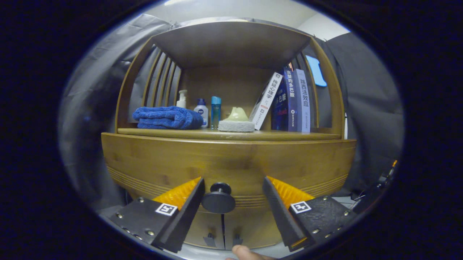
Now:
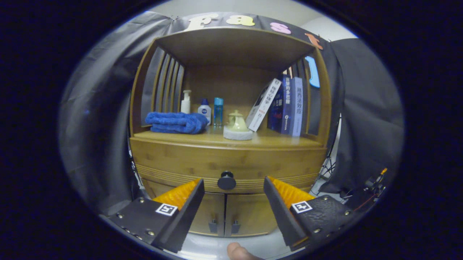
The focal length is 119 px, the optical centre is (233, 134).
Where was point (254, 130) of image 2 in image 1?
[256, 128]
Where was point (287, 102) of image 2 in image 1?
[291, 95]
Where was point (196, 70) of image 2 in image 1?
[194, 71]
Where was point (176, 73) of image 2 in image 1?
[172, 73]
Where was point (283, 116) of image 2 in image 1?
[289, 111]
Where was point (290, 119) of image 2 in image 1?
[297, 114]
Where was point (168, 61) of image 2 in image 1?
[164, 60]
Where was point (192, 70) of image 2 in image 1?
[189, 72]
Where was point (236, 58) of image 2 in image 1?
[234, 55]
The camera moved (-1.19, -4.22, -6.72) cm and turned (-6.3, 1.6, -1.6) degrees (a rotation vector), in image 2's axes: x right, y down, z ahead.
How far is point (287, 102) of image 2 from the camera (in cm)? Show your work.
Match in image 1: (291, 95)
Lens distortion: too large to triangulate
Depth ~ 39.8 cm
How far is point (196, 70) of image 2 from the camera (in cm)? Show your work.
Match in image 1: (194, 71)
Lens distortion: too large to triangulate
Depth ~ 53.1 cm
